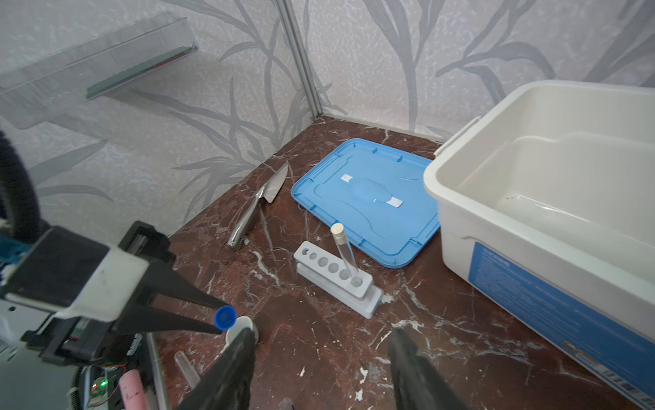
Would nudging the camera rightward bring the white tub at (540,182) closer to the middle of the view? yes
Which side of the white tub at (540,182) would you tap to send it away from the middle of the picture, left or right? left
